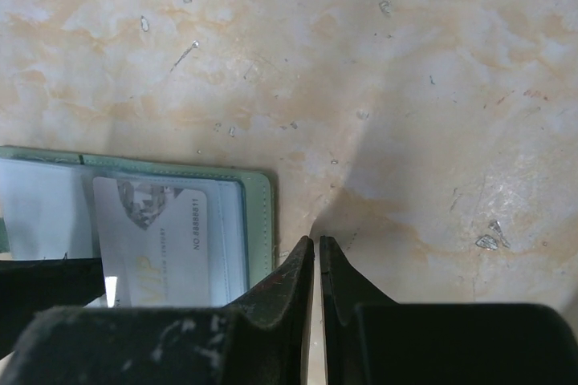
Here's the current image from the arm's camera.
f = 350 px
distance from fingertips to the sage-green card holder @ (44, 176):
5 inches
sideways offset of the pale silvery credit card from fingertips:
left: 3 inches
